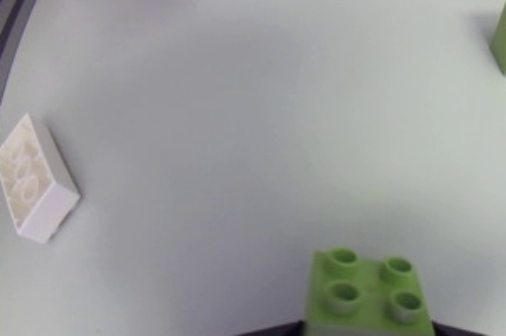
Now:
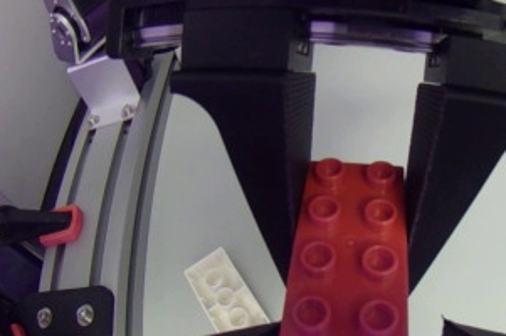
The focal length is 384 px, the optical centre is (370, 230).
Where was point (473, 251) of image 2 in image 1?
[352, 33]
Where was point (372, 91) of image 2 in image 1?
out of view
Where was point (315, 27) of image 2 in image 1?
out of view
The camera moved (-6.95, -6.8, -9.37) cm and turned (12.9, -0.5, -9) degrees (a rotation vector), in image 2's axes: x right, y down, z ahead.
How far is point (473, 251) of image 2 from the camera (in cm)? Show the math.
Same point in image 1: (352, 33)
Lens distortion: too large to triangulate
Depth by eye: about 27.1 cm
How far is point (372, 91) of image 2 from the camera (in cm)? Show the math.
Same point in image 1: out of view, so can't triangulate
Depth by eye: about 34.6 cm
